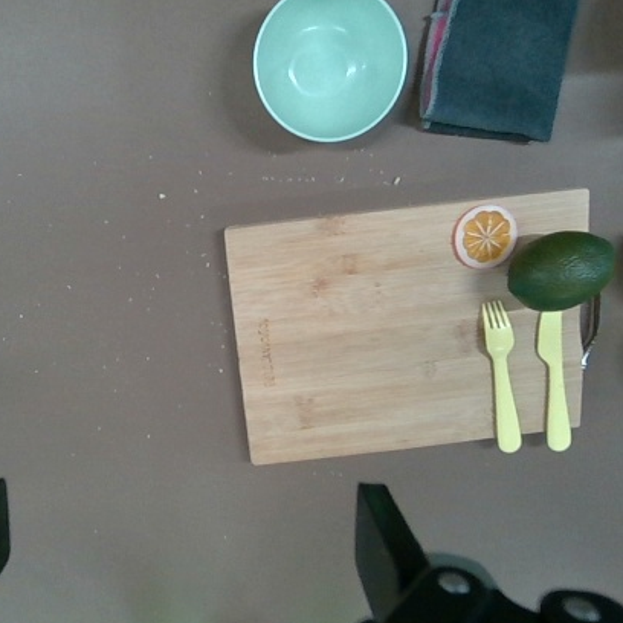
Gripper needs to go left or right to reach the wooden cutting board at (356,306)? right
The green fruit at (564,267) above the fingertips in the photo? yes
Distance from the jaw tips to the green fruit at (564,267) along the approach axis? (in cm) roughly 32.0cm
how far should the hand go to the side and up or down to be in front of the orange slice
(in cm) right 24.6cm / up 6.1cm
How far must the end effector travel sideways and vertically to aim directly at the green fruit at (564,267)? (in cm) right 29.0cm / up 3.4cm
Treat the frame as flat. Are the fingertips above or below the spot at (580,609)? above
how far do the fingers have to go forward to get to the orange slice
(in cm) roughly 36.9cm
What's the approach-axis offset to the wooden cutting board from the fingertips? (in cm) roughly 38.1cm
